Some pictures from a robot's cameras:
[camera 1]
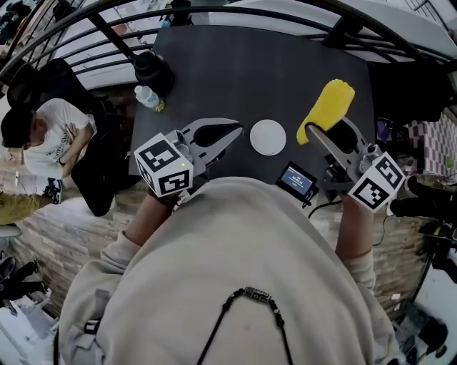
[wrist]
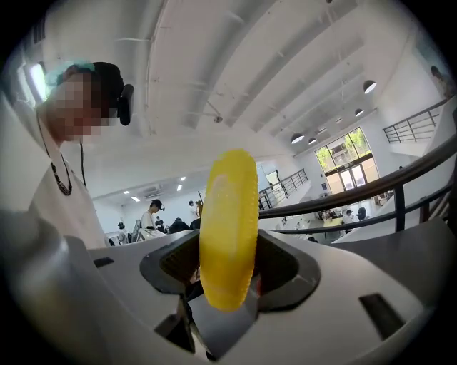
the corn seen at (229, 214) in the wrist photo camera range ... 7.9 cm
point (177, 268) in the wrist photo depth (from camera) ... 6.0 cm
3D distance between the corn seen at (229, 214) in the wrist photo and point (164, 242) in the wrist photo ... 5.4 cm
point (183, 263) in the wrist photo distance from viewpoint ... 6.7 cm
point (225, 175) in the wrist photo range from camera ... 8.5 cm
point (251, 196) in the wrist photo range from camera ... 8.3 cm
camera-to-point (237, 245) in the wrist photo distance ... 7.4 cm
